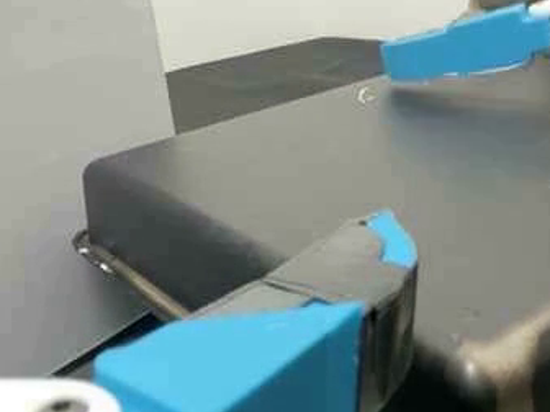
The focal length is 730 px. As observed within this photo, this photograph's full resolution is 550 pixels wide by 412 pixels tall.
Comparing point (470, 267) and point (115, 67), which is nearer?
point (470, 267)

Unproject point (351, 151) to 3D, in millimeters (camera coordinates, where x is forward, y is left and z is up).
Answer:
(350, -37, 26)

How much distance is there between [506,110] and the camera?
38.0cm

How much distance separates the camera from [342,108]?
0.418m

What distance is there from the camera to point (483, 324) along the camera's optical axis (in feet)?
0.662

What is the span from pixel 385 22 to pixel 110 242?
97.9cm

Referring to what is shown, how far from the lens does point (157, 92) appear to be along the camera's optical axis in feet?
1.377

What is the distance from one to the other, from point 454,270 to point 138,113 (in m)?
0.235

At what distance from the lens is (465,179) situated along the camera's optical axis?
303 millimetres

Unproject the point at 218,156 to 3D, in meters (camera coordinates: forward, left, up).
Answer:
(0.369, 0.029, 0.025)

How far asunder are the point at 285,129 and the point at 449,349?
0.716 ft

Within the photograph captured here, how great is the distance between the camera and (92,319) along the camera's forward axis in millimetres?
417

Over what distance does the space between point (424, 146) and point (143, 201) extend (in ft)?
0.443

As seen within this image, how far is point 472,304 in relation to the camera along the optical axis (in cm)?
21.3

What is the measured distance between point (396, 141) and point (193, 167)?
3.96 inches

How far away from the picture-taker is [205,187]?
1.090 feet

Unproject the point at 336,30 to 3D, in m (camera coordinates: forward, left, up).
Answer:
(1.311, -0.112, 0.321)

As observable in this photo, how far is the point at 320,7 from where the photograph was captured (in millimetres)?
1310

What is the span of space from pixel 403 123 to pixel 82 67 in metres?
0.172
